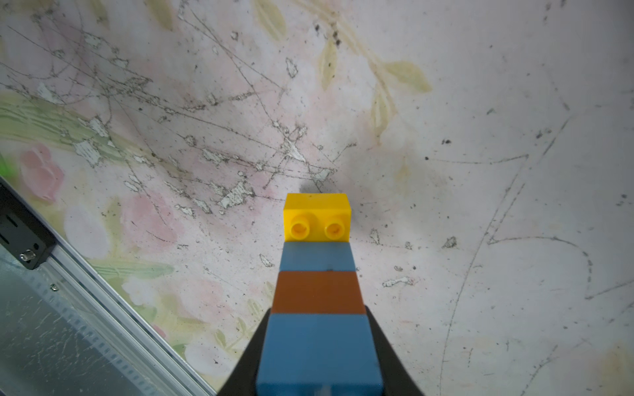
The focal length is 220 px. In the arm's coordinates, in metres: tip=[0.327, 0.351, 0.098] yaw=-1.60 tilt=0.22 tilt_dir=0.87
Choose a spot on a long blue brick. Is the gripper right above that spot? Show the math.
Long blue brick: pixel (318, 349)
Where the gripper would land: (333, 228)
Error right in the picture ≈ 0.006 m (measured in the arm's xy plane; from this camera angle, the point appears left of the landing spot)
Error up in the picture ≈ 0.017 m (measured in the arm's xy plane; from this camera angle, the point appears below the landing spot)
Picture right, in the arm's axes = (cos(yaw), sin(yaw)) = (cos(-1.60), sin(-1.60)) = (-0.029, -1.000)
Picture up, in the arm's axes = (-sin(yaw), cos(yaw)) = (1.000, -0.029)
Move = error right · picture right + error up · picture up = 0.006 · (-0.029, -1.000) + 0.017 · (1.000, -0.029) = (0.017, -0.006) m
Goal = tip + move = (0.327, 0.351) + (0.017, -0.006) = (0.344, 0.345) m
Distance to move = √(0.017² + (-0.006)²) = 0.018 m
Lined up (within 0.02 m)? 0.018 < 0.02, so yes
